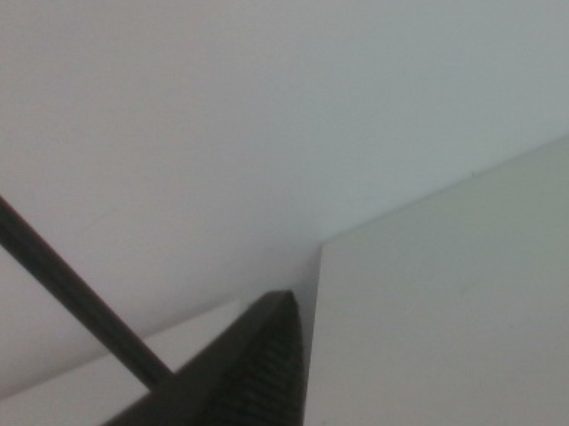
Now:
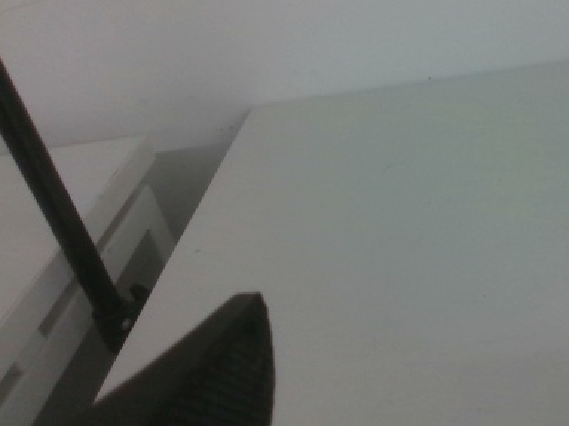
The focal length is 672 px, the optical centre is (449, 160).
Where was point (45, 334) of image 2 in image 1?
out of view
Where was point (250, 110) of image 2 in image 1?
[322, 244]
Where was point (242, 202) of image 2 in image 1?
[349, 356]
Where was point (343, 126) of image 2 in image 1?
[412, 247]
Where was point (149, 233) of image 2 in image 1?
hidden
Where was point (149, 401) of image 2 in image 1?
on the gripper
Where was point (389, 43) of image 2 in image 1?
[430, 156]
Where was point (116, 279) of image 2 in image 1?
out of view
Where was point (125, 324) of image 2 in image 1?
out of view
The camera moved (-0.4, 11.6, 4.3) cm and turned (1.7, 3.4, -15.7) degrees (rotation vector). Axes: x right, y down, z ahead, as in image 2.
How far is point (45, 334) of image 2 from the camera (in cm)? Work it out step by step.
Same point in image 1: out of view, so can't triangulate
Estimated depth ≈ 46.8 cm
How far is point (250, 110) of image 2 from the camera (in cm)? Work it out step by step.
Same point in image 1: (322, 244)
Lens distortion: small
Corrected for the turn = (322, 244) rotated by (-1.7, -3.4, 15.7) degrees = (259, 222)
Shift in y = 222 - 110 = 112 px
Pixels from centre = 222 - 160 = 62 px
Depth = (focal length * move down - pixels from centre * move ahead) / shift = (672 * 11.6 - 62 * 4.3) / 112 = (7795.2 - 266.6) / 112 = 7528.6 / 112 = 67.2 cm
